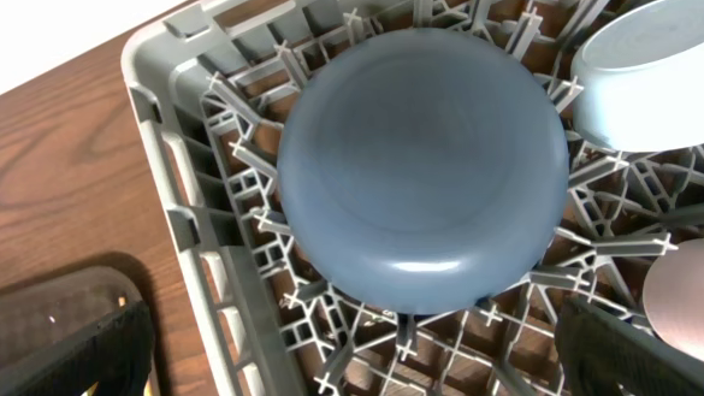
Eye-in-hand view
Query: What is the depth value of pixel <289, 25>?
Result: 32.3 cm
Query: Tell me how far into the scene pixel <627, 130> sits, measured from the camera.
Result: 23.3 cm
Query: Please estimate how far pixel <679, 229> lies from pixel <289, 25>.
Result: 34.2 cm
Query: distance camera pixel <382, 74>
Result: 24.3 cm
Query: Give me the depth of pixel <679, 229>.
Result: 28.6 cm
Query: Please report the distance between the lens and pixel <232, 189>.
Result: 34.0 cm
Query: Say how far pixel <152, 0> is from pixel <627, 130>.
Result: 42.1 cm
